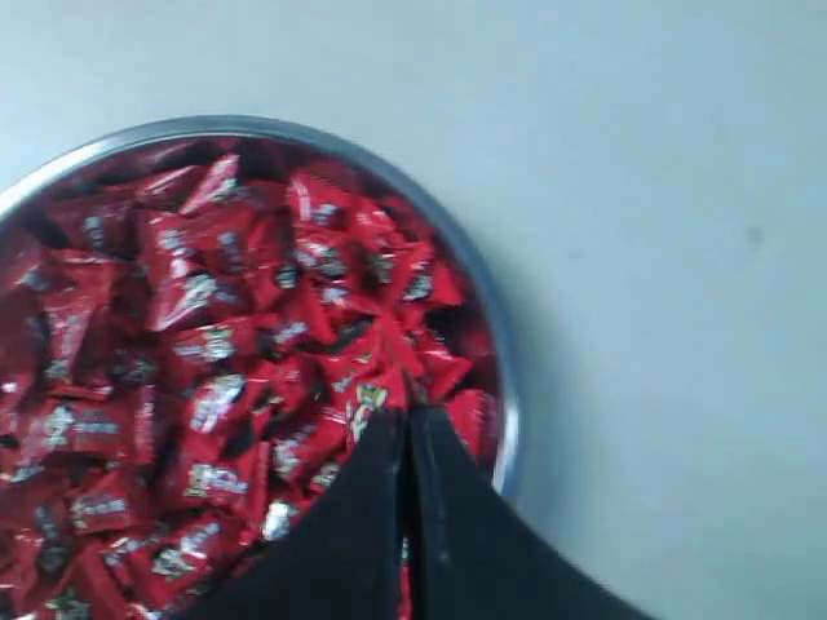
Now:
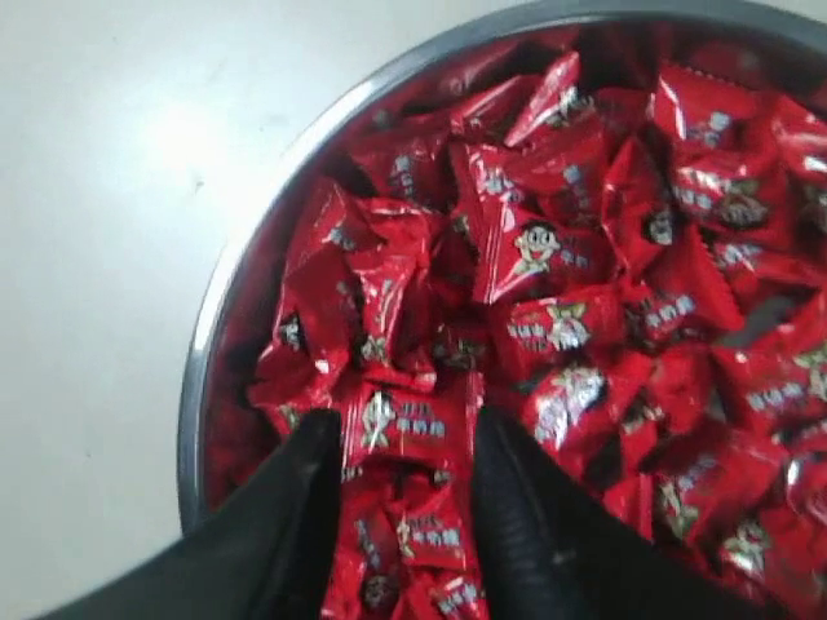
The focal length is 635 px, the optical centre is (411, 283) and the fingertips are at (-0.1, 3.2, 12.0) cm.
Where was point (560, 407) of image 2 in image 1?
[211, 403]
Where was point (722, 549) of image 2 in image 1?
[312, 482]
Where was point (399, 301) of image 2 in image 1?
[83, 331]
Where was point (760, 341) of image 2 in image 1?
[344, 349]
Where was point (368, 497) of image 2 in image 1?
[48, 489]
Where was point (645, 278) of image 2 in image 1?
[275, 310]
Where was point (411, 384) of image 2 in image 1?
[90, 395]
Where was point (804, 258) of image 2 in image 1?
[370, 297]
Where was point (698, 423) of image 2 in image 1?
[303, 404]
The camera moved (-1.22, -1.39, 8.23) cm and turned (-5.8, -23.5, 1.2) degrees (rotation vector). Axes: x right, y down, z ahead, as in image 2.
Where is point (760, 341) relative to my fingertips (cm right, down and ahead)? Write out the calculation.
Same point in image 1: (344, 349)
Lens distortion: small
Corrected for the turn = (344, 349) rotated by (5.8, 23.5, -1.2) degrees = (612, 284)
Disparity in x = 612 - 760 = -148 px
Pixels from centre = 612 - 411 = 201 px
Depth = (focal length * move right - pixels from centre * move ahead) / disparity = (635 * (-1.22) - 201 * 8.23) / (-148) = (-774.7 - 1654.23) / (-148) = -2428.93 / (-148) = 16.4 cm
Right of the camera = (x - centre x) * depth / focal length = (760 - 411) * 16.4 / 635 = 9.0 cm
Down from the camera = (y - centre y) * depth / focal length = (341 - 283) * 16.4 / 635 = 1.5 cm
Offset = (right, down, depth) - fingertips = (9.0, 1.5, 16.4) - (-0.1, 3.2, 12.0) = (9.1, -1.7, 4.4) cm
Between the fingers? no
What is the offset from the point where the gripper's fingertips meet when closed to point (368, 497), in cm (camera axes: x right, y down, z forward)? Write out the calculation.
Same point in image 1: (48, 489)
Lens distortion: small
Corrected for the turn = (48, 489) rotated by (5.8, 23.5, -1.2) degrees = (349, 402)
Disparity in y = 402 - 497 = -95 px
Pixels from centre = 402 - 283 = 119 px
Depth = (focal length * move down - pixels from centre * move ahead) / disparity = (635 * (-1.39) - 119 * 8.23) / (-95) = (-882.65 - 979.37) / (-95) = -1862.02 / (-95) = 19.6 cm
Right of the camera = (x - centre x) * depth / focal length = (368 - 411) * 19.6 / 635 = -1.3 cm
Down from the camera = (y - centre y) * depth / focal length = (497 - 283) * 19.6 / 635 = 6.6 cm
Offset = (right, down, depth) - fingertips = (-1.3, 6.6, 19.6) - (-0.1, 3.2, 12.0) = (-1.2, 3.4, 7.6) cm
Between the fingers? no
